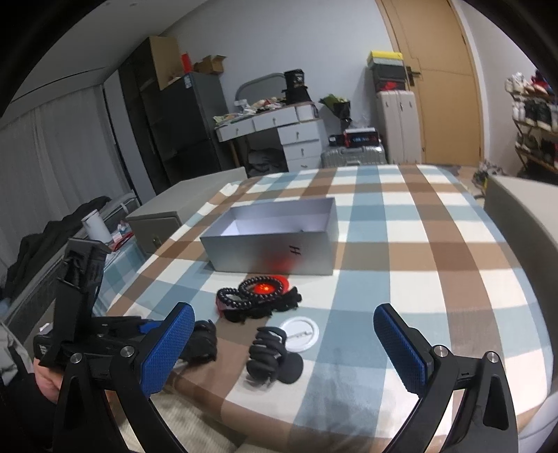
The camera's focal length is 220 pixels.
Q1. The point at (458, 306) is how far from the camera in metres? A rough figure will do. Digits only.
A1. 0.16

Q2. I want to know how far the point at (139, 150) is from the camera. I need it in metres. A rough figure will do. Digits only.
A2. 2.21

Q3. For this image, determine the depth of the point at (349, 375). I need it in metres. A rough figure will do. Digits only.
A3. 0.15

